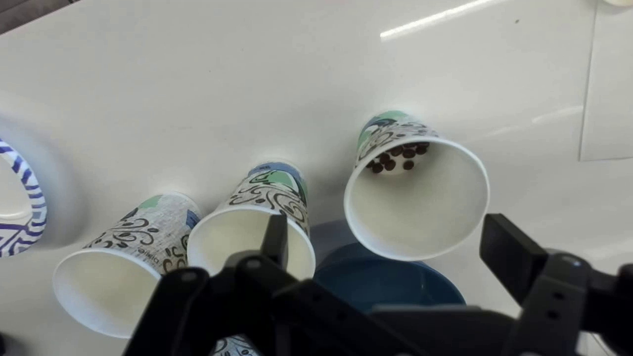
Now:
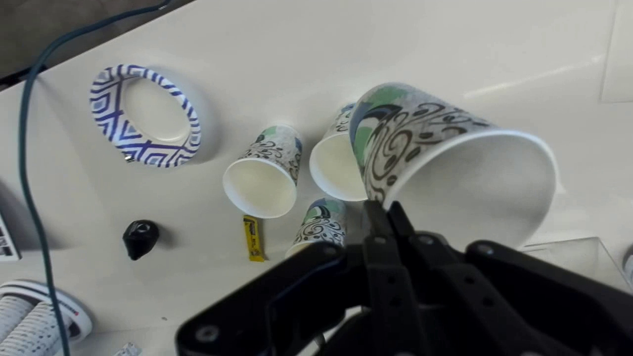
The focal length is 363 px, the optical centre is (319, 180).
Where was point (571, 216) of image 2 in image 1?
hidden
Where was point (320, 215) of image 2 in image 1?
hidden
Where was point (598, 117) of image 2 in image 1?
[579, 182]
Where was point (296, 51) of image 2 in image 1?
[184, 93]
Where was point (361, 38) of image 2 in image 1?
[272, 76]
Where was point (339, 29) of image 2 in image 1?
[241, 64]
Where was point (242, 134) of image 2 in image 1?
[116, 207]
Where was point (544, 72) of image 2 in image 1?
[510, 125]
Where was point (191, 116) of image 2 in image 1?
[27, 184]
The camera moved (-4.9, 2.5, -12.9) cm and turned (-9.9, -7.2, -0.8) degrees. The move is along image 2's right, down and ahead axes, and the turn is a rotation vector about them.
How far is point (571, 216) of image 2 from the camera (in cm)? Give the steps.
In image 1: hidden, so can't triangulate
Depth ~ 51.8 cm
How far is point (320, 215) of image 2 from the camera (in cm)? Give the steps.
In image 1: hidden, so can't triangulate
Depth ~ 53.2 cm
